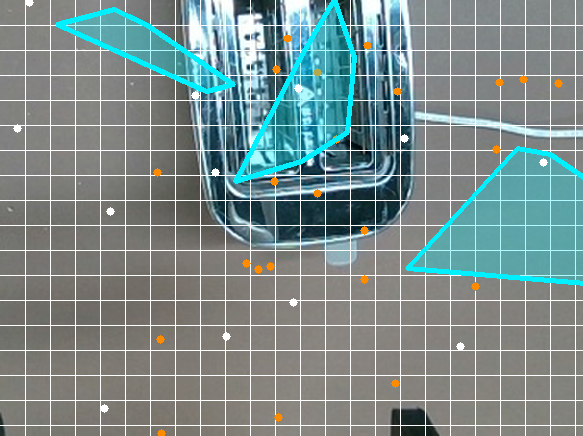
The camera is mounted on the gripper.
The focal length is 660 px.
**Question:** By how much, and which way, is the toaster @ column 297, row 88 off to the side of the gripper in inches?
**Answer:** Right 2.1 in

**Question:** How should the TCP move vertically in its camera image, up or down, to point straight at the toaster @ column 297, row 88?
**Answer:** Up

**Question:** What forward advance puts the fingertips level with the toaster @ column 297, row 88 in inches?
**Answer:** Approximately 11.8 in

